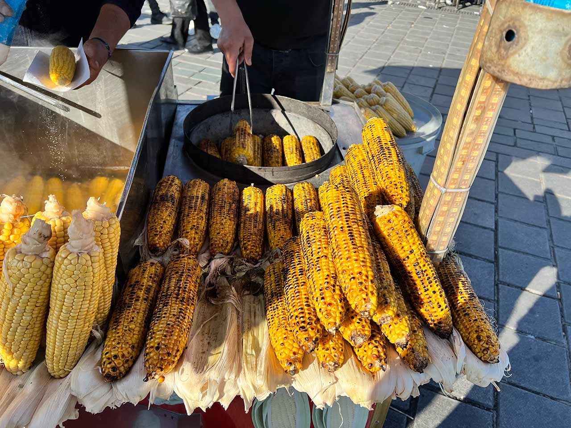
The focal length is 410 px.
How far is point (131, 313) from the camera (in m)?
0.566
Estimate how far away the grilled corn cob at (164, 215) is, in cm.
70.7
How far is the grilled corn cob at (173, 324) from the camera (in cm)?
56.8
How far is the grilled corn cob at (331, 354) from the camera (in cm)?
55.1
